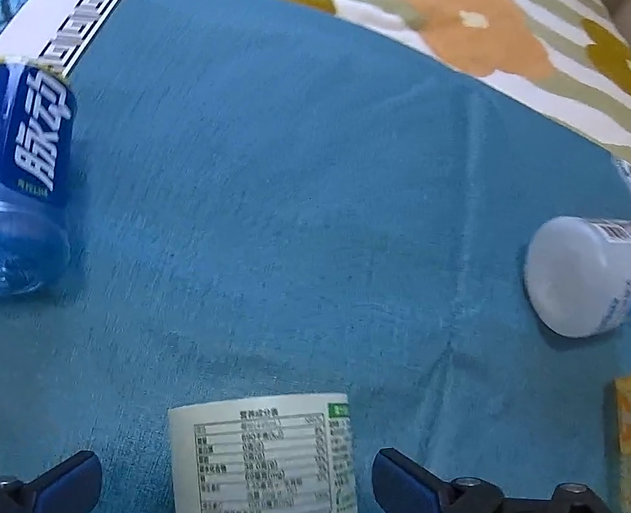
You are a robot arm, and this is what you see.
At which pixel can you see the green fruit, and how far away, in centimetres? not in this picture
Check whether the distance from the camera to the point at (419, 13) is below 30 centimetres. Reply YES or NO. NO
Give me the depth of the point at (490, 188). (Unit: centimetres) 26.7
